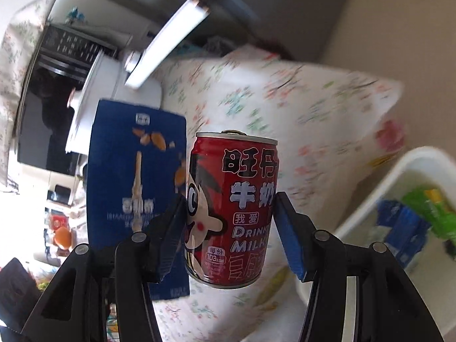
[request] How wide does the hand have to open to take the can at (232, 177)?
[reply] 4.3 cm
